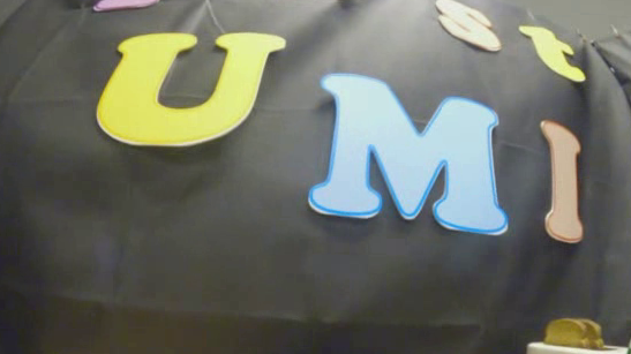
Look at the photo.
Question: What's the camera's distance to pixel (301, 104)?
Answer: 0.700 m

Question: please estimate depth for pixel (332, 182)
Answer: 0.631 m

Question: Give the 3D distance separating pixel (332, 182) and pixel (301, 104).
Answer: 0.193 m

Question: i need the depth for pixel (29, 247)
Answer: 0.532 m

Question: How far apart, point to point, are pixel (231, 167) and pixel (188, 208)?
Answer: 0.107 m

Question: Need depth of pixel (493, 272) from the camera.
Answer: 0.603 m

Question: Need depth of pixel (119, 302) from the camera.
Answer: 0.514 m

